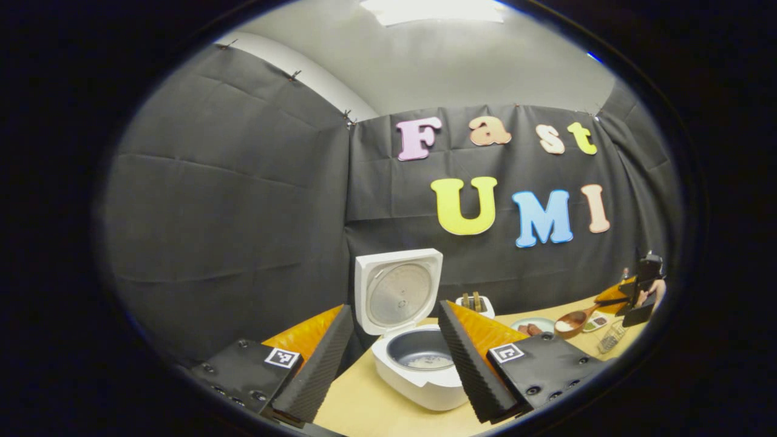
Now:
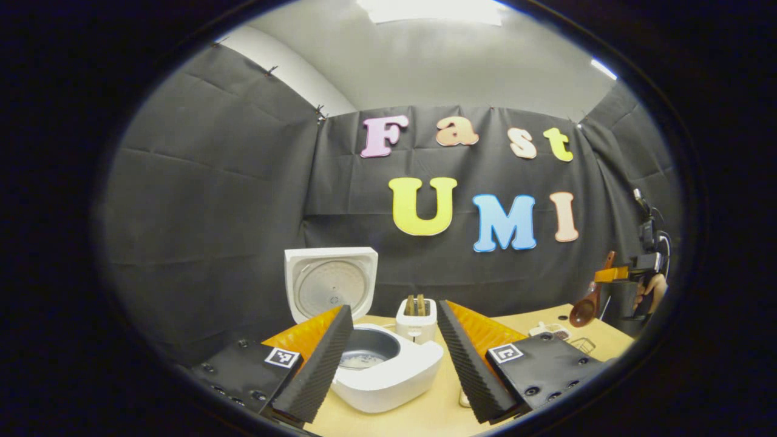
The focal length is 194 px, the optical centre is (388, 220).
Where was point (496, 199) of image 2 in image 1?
[533, 195]
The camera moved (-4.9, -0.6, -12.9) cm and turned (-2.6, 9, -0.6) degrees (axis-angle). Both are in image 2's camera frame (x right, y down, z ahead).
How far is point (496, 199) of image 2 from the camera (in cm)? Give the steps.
In image 1: (533, 195)
Lens distortion: too large to triangulate
Depth ~ 51.3 cm
